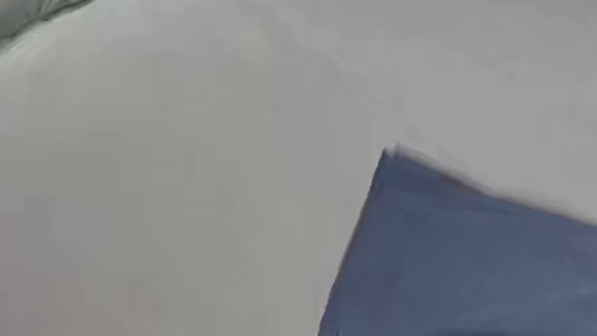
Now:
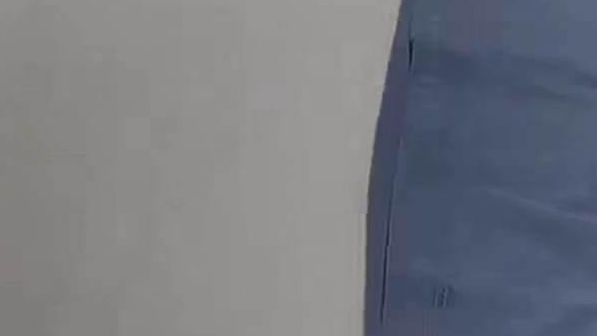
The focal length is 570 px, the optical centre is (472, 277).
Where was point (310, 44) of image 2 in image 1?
[326, 237]
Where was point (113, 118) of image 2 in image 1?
[164, 335]
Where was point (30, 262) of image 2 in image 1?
out of view
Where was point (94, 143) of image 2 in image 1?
out of view
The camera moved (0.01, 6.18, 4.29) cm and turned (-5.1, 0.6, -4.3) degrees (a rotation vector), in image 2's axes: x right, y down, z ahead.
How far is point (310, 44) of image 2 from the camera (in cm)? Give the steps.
Match in image 1: (326, 237)
Lens distortion: too large to triangulate
Depth by eye ~ 26.6 cm
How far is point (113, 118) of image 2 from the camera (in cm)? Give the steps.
Match in image 1: (164, 335)
Lens distortion: too large to triangulate
Depth by eye ~ 20.6 cm
